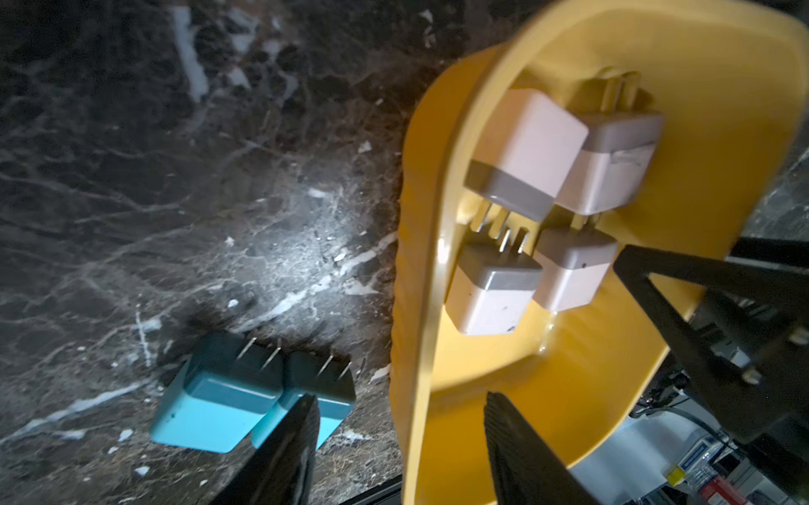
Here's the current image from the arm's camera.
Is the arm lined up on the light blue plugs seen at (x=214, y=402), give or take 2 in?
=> No
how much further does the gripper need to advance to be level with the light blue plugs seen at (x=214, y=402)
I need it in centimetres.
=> About 2.0 cm
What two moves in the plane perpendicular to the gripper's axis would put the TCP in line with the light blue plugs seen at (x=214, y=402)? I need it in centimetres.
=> 8.1 cm left / 2.5 cm down
